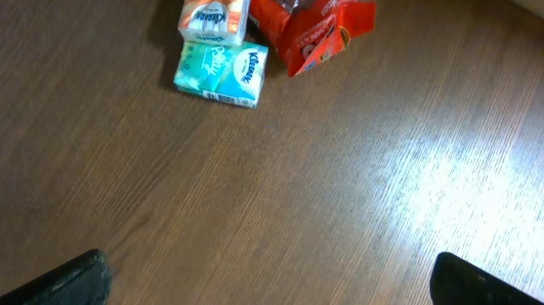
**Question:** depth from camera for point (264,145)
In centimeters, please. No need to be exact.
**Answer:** About 32 centimeters

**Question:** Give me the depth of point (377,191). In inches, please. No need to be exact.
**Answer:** About 13 inches

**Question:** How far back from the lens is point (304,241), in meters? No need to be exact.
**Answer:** About 0.31 meters

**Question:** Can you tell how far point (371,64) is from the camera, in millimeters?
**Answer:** About 339 millimeters

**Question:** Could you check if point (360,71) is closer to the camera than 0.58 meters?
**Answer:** Yes

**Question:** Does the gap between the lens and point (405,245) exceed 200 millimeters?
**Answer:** Yes

